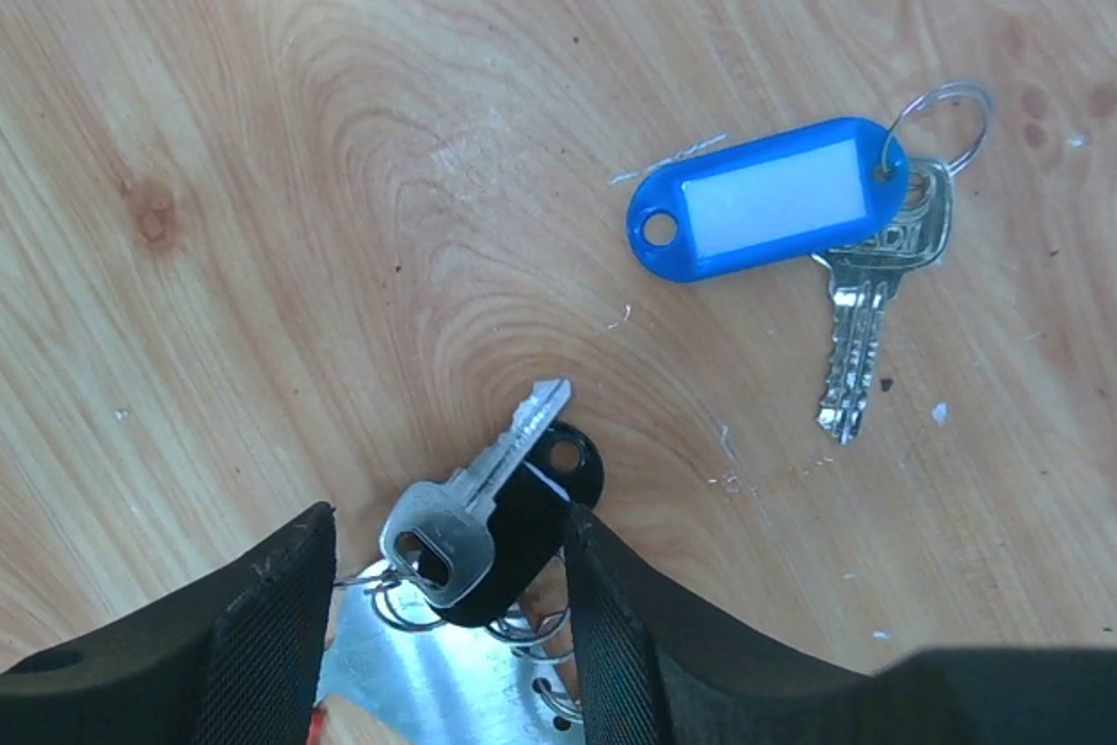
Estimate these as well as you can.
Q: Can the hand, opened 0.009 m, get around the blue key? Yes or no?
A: no
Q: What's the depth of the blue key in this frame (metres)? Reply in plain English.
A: 0.136 m from the camera.
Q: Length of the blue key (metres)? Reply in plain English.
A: It's about 0.049 m long.
